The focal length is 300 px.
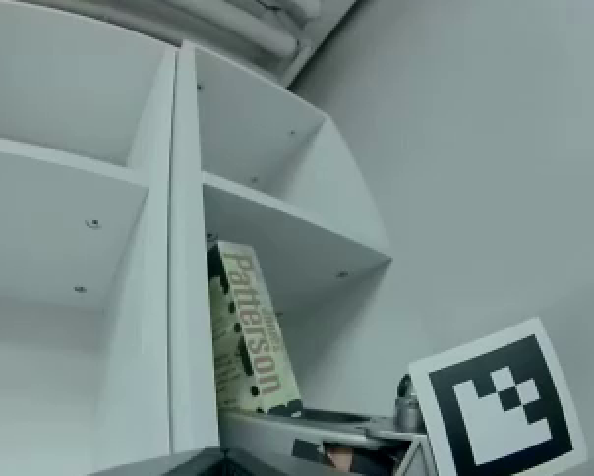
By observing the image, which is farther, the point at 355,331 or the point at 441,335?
the point at 441,335

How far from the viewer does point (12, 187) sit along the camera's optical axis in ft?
0.531

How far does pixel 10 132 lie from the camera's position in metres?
0.368

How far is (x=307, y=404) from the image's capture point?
395mm

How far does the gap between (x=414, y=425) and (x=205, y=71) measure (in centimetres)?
49.1

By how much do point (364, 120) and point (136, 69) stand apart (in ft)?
2.478

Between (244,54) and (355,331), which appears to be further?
(244,54)

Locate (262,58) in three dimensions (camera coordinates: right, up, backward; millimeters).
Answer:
(-98, 660, -1050)

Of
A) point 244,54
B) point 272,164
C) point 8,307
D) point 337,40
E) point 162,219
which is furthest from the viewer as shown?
point 337,40

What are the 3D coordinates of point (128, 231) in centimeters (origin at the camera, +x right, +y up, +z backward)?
(-14.5, 1.1, -23.5)

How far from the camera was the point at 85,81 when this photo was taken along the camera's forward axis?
0.373 metres

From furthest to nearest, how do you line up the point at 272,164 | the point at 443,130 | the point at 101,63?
1. the point at 443,130
2. the point at 272,164
3. the point at 101,63

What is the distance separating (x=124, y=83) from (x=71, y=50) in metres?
0.094

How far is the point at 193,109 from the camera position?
0.278m

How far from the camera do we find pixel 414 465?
103mm

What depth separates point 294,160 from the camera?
23.16 inches

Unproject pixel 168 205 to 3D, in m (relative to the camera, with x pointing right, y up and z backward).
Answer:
(-0.089, 0.026, -0.199)

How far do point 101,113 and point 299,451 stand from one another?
0.539 m

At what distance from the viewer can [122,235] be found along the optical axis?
238mm

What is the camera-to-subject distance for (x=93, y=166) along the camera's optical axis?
7.33 inches

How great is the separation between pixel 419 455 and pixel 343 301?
0.305 m

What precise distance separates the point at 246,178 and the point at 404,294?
15.46 inches

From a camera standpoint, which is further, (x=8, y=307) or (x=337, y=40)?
(x=337, y=40)
